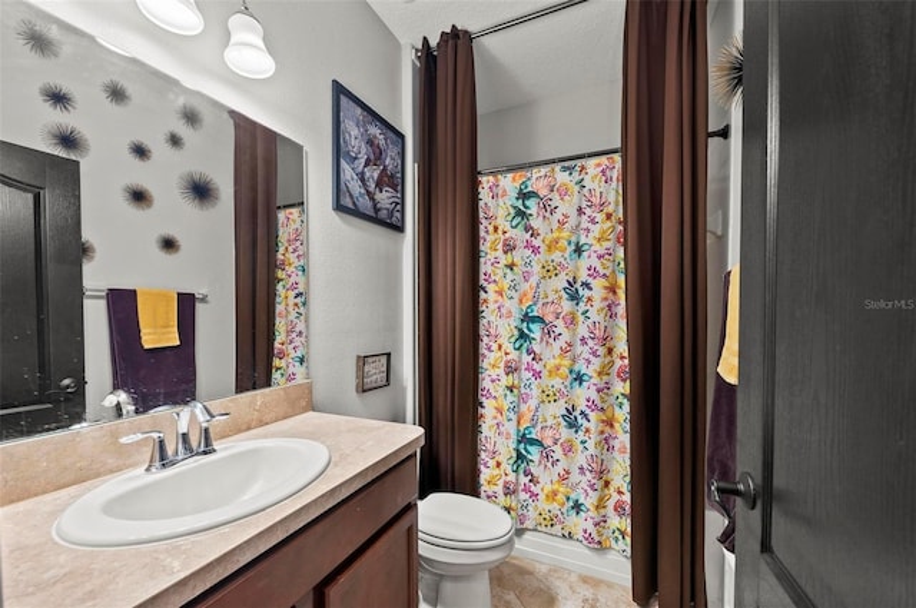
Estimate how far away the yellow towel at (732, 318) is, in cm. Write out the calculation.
Endpoints: (733, 266), (728, 383)
True span ≈ 33.1 cm
Span in pixels = √((733 - 728)² + (383 - 266)²) = 117 px
Focal length ≈ 380 px
Depth = focal length × true span / span in pixels = 380 × 33.1 / 117 = 107.5 cm
